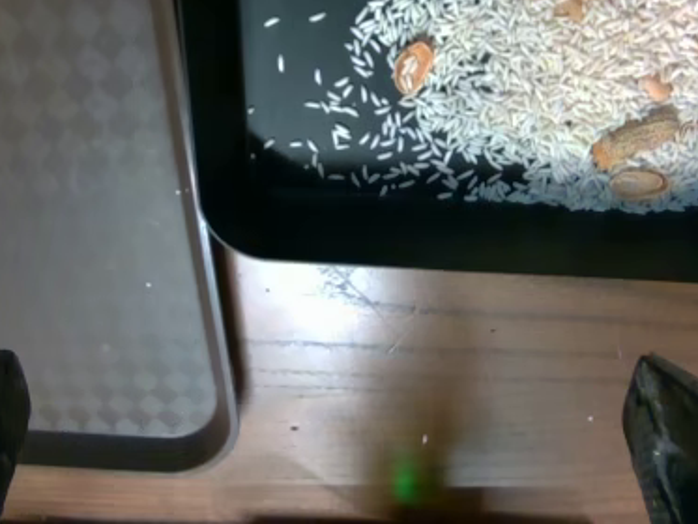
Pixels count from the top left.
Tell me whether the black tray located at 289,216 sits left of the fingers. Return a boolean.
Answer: True
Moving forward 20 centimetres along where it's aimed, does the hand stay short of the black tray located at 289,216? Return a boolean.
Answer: False
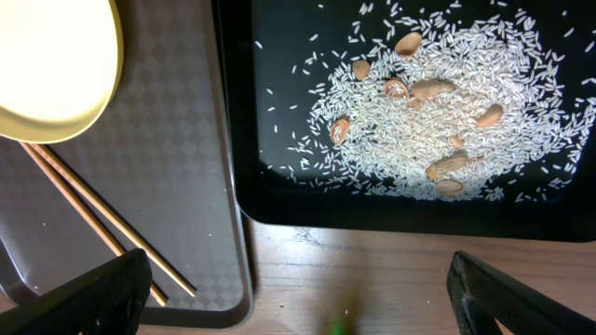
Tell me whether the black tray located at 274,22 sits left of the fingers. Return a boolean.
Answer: True
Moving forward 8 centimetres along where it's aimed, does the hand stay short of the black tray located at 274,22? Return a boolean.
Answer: True
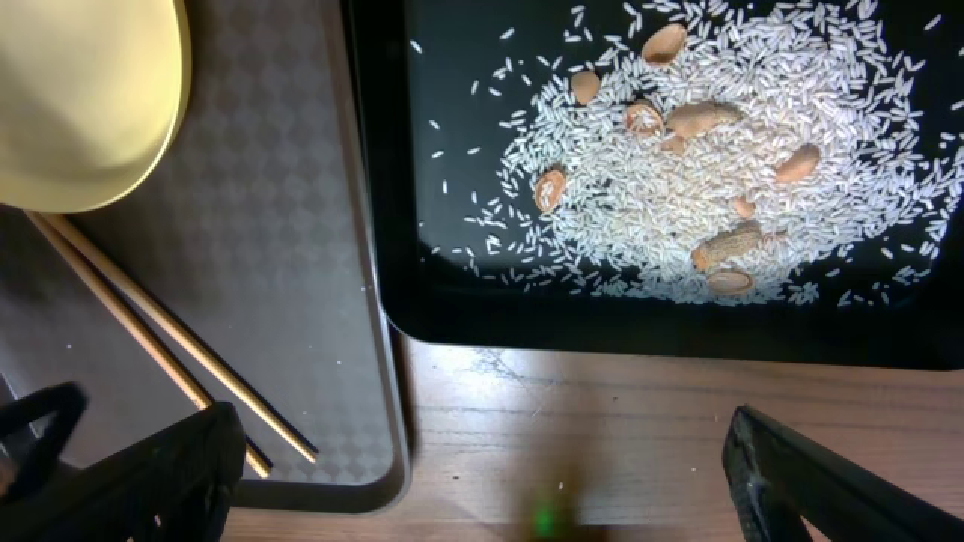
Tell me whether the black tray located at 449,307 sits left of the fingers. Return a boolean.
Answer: True
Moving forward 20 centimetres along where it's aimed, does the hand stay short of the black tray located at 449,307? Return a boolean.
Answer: False
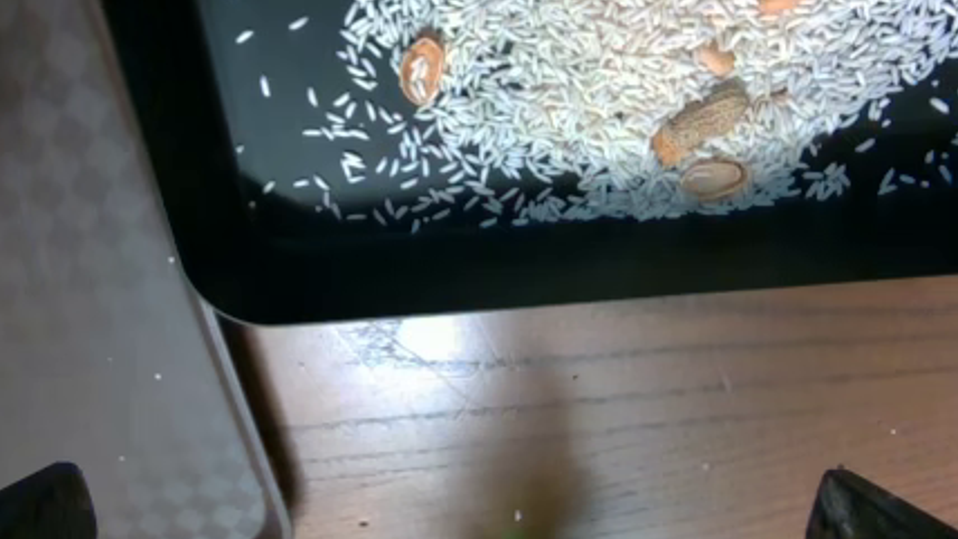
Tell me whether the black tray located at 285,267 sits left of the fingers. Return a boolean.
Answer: True
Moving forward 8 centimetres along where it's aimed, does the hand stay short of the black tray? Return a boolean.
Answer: True
